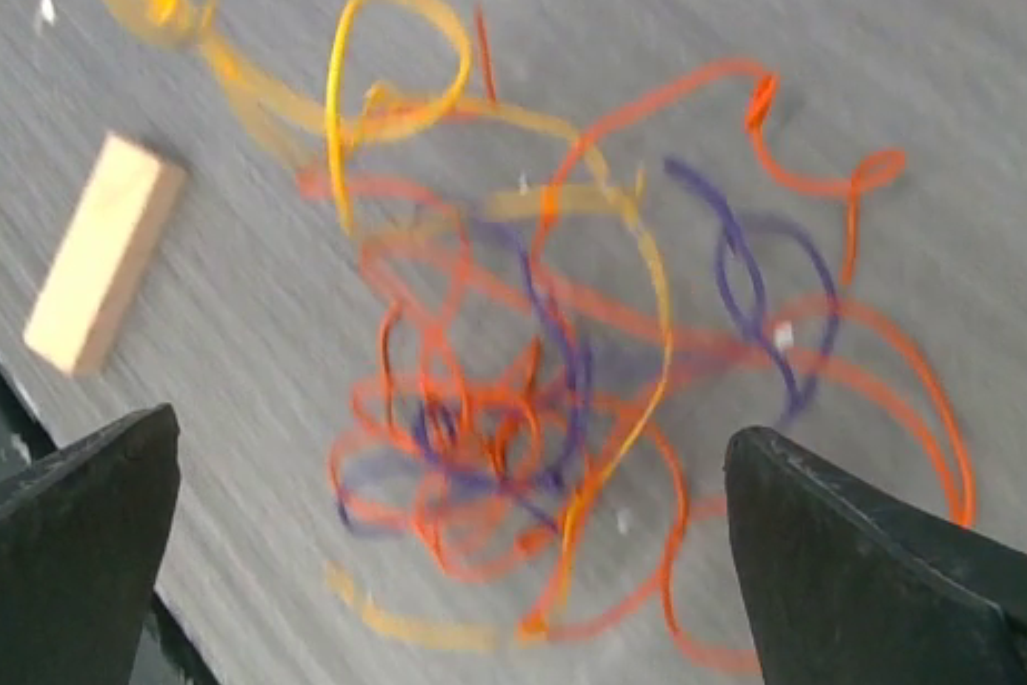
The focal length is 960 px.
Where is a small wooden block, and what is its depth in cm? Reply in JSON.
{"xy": [136, 183], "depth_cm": 30.3}
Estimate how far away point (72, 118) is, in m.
0.33
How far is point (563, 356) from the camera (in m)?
0.26
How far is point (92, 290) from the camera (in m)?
0.31
